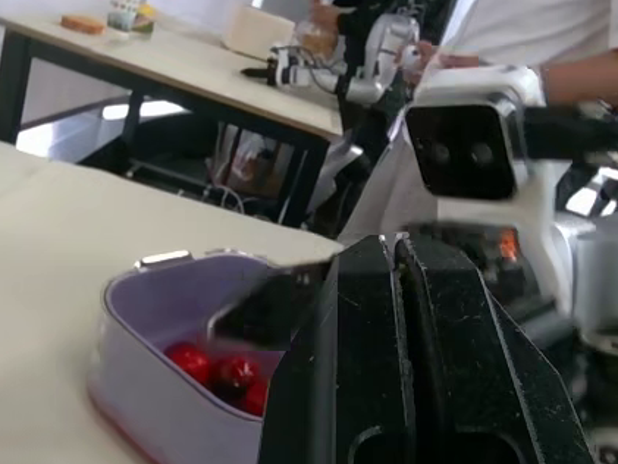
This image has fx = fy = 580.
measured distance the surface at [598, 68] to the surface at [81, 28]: 1104 millimeters.
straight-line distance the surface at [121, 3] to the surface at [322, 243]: 1051 millimeters.
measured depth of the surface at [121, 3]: 1459 millimeters.
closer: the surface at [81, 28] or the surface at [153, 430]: The surface at [153, 430].
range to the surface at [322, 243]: 745 millimeters.
